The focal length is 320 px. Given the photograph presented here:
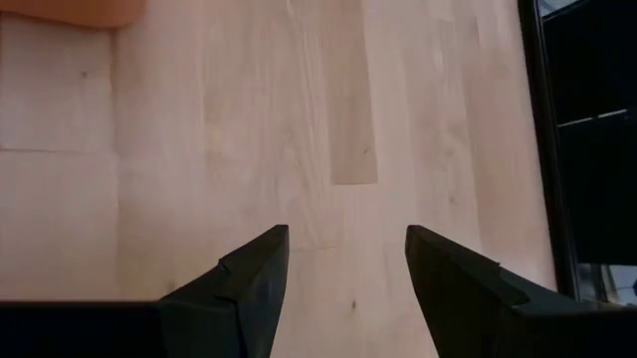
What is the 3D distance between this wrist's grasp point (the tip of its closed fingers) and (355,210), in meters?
0.15

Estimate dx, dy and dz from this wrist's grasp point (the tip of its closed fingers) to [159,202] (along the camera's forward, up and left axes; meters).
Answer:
(0.071, 0.006, 0.101)

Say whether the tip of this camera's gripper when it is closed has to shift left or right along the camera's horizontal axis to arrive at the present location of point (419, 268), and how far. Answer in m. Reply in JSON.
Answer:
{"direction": "right", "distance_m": 0.019}

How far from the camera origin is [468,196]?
33.9 centimetres

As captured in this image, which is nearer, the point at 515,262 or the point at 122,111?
the point at 122,111

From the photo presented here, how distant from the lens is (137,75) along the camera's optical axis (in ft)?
0.60

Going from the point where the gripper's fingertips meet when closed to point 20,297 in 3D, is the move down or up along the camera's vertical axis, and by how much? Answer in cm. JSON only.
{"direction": "down", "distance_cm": 3.4}

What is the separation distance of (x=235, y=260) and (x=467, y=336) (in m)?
0.06

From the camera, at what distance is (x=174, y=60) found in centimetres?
19.5

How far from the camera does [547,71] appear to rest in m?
0.44

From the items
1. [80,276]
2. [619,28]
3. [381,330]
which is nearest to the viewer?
[80,276]

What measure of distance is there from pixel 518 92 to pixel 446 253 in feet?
1.45

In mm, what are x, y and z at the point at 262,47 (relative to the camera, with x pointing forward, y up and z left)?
(229, 96, 42)

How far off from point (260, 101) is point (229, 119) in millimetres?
27

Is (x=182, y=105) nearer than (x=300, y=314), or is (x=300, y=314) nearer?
(x=182, y=105)

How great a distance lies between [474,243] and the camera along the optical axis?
334 millimetres

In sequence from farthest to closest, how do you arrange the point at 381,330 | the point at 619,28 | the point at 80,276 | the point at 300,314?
the point at 619,28 → the point at 381,330 → the point at 300,314 → the point at 80,276

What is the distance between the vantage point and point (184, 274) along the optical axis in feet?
0.60

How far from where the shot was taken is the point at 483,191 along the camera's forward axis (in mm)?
355

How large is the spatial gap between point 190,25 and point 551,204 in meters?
0.47

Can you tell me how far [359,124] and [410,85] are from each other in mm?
83

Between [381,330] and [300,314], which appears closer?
[300,314]

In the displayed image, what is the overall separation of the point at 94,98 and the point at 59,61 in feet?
0.08

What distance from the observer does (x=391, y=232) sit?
0.27 metres

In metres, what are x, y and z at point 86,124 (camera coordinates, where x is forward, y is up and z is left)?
(0.166, 0.029, 0.123)

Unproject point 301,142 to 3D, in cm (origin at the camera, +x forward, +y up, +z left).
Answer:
(23.6, 2.8, 1.5)

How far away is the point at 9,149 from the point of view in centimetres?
14.9
